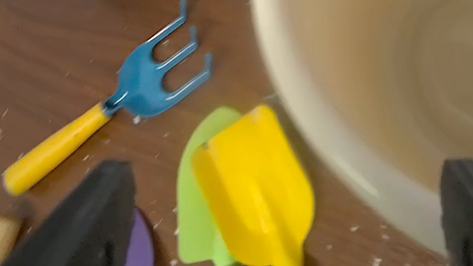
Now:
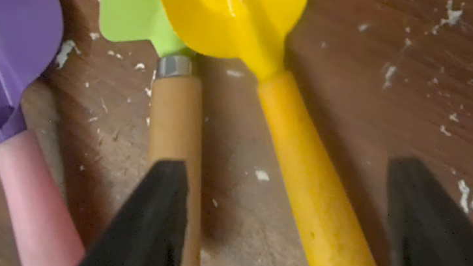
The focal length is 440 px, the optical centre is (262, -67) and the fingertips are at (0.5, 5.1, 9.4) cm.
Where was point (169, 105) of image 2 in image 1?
out of view
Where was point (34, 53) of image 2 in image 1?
out of view
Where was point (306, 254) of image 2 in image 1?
out of view
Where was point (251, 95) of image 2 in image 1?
out of view
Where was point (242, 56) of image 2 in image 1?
[274, 263]
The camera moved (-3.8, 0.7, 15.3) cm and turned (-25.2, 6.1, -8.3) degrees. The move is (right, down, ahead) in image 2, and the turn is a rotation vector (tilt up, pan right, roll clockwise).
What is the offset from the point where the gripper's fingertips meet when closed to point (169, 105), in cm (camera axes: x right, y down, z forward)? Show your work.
Same point in image 1: out of view, so can't triangulate
Depth by eye ≈ 20.8 cm
Right of the camera ≈ -4.4 cm
Down from the camera ≈ 7.6 cm
Offset = (right, down, depth) - fingertips = (-4.4, 7.6, 20.8) - (0.5, 5.1, 9.4) = (-4.9, 2.5, 11.4) cm
Would closing now pinch that exact spot? no
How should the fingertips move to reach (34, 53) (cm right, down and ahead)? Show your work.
Same point in image 1: out of view, so can't triangulate
Depth by eye ≈ 22.9 cm
Right of the camera ≈ -11.9 cm
Down from the camera ≈ 5.8 cm
Offset = (right, down, depth) - fingertips = (-11.9, 5.8, 22.9) - (0.5, 5.1, 9.4) = (-12.4, 0.7, 13.5) cm
Would closing now pinch that exact spot? no
